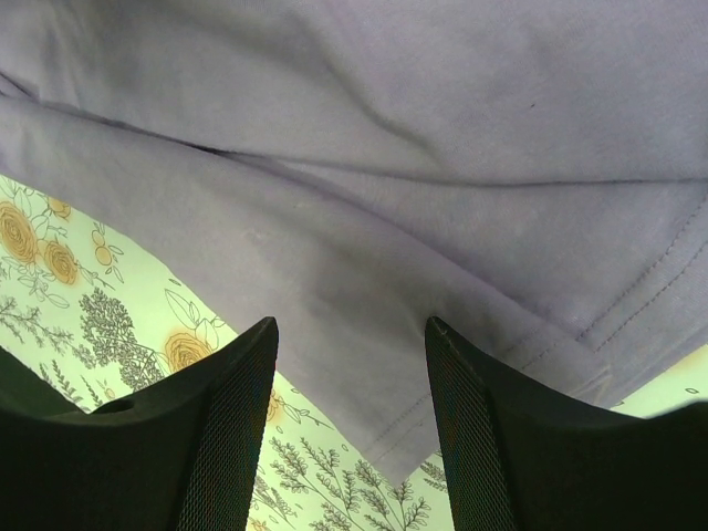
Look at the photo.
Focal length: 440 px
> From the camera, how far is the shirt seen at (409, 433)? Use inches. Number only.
7.2
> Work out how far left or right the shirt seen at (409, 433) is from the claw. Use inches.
1.0 right
